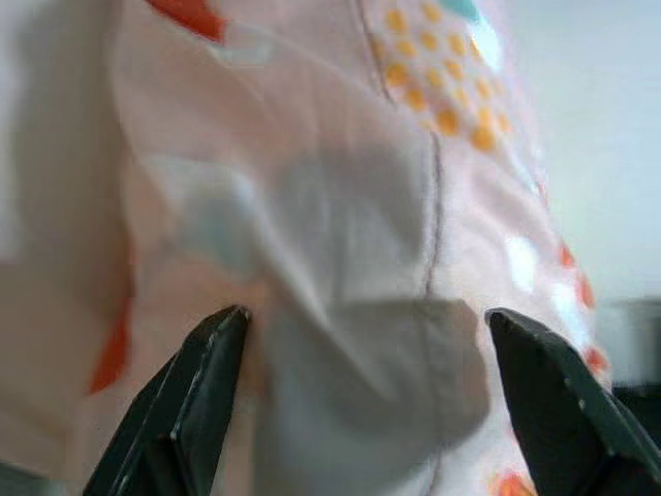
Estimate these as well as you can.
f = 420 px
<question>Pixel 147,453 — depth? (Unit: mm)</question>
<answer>Approximately 69 millimetres.</answer>
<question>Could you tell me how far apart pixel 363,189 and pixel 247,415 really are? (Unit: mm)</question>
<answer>Approximately 65 millimetres.</answer>
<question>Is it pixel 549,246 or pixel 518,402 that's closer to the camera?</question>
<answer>Pixel 518,402.</answer>
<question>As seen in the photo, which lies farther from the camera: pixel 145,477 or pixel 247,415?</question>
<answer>Pixel 247,415.</answer>
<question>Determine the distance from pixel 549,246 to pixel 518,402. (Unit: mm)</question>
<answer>Approximately 73 millimetres.</answer>
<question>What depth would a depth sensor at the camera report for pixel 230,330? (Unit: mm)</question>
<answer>Approximately 94 millimetres.</answer>
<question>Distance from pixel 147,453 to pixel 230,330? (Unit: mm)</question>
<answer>Approximately 30 millimetres.</answer>
